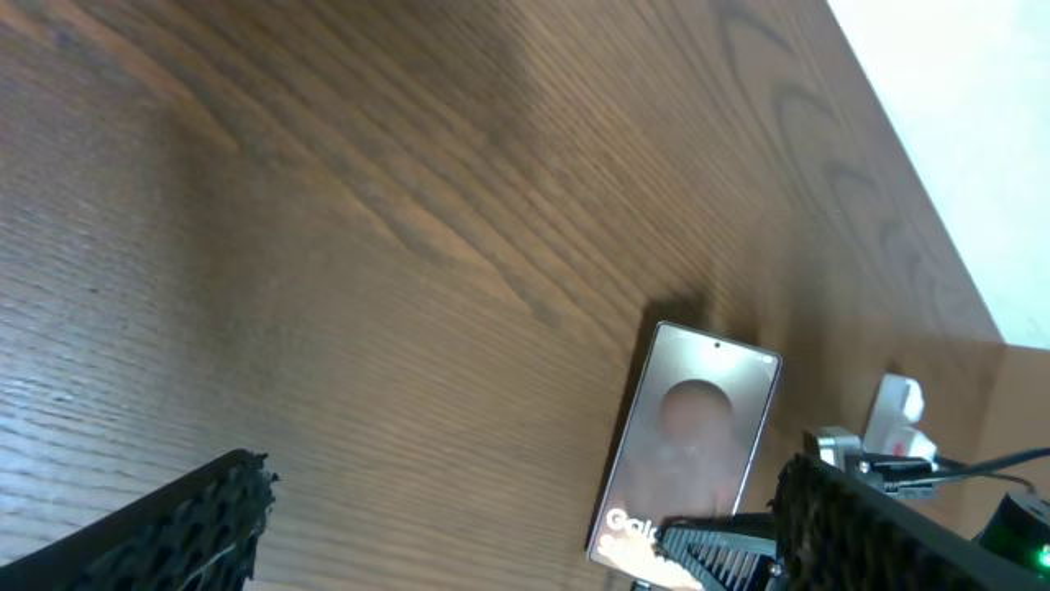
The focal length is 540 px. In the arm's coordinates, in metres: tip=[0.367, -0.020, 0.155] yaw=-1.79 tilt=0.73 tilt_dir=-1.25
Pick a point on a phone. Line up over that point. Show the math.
Phone: pixel (686, 448)
Where the gripper would land: (289, 339)
Gap right in the picture ~ 0.225 m
Gap up in the picture ~ -0.088 m
Picture right, in the arm's axes = (cos(yaw), sin(yaw)) = (cos(-1.79), sin(-1.79)) = (-0.217, -0.976)
Picture up, in the arm's axes = (-sin(yaw), cos(yaw)) = (0.976, -0.217)
Move = gap right * picture right + gap up * picture up = 0.225 * (-0.217, -0.976) + (-0.088) * (0.976, -0.217) = (-0.135, -0.201) m
New position = tip + move = (0.367, -0.020) + (-0.135, -0.201) = (0.232, -0.221) m
Distance to move = sqrt((-0.135)**2 + (-0.201)**2) = 0.242 m
Lined up already (within 0.02 m)? 0.242 >= 0.02, so no
